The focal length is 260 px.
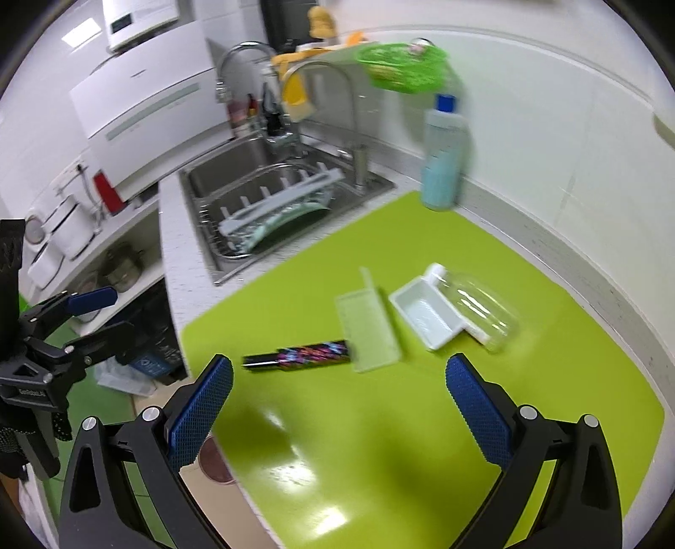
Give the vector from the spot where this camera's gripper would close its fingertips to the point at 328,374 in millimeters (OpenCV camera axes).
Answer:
(-16, 64, 156)

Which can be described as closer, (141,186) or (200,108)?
(200,108)

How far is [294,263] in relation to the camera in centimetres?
39.8

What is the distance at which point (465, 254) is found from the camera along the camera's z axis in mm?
368

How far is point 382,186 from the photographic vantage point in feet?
1.66

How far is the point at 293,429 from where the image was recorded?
0.813 ft

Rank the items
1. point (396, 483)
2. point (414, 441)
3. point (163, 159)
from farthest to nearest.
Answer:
point (163, 159) → point (414, 441) → point (396, 483)

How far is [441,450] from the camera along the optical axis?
214 millimetres

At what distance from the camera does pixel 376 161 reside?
0.58 metres

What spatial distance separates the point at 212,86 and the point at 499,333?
1.09 metres

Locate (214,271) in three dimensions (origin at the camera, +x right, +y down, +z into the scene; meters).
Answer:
(-0.216, -0.026, 0.408)

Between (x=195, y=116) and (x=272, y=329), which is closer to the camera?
(x=272, y=329)

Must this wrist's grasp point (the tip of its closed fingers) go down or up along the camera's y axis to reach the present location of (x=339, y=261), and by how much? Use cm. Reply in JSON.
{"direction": "up", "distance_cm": 7.4}

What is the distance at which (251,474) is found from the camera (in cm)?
21.6

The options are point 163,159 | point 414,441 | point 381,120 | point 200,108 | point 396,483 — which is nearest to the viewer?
point 396,483

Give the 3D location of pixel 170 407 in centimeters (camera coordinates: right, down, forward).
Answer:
(-5.9, 4.1, 6.8)

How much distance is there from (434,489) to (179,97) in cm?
117.4

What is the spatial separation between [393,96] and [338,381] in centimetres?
52.6

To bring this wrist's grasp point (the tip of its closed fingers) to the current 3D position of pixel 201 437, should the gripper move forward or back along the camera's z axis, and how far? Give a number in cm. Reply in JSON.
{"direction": "back", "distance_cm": 5.7}

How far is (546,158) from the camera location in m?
0.25

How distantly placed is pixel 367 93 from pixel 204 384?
24.27 inches

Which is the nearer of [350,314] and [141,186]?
[350,314]

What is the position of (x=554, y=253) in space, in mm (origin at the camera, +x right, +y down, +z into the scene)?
(341, -53, 310)

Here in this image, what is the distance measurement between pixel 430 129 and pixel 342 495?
1.618ft

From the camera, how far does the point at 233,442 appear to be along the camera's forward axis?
0.24 m

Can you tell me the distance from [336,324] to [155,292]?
47.01 inches

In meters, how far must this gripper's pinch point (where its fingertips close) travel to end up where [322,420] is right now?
0.17
